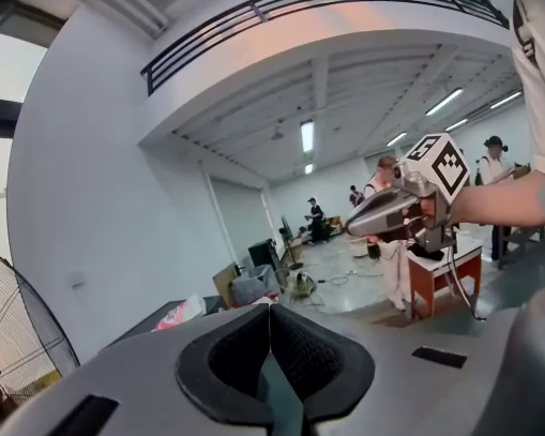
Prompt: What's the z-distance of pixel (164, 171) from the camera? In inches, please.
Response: 66 inches

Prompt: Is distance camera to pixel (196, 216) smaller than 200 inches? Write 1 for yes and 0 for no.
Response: 1

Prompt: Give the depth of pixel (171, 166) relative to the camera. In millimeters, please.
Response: 1833 millimeters

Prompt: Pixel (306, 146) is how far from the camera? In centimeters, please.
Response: 314 centimeters

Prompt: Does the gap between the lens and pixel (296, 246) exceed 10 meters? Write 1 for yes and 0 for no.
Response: 0

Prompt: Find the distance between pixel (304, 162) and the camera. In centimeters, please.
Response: 503 centimeters

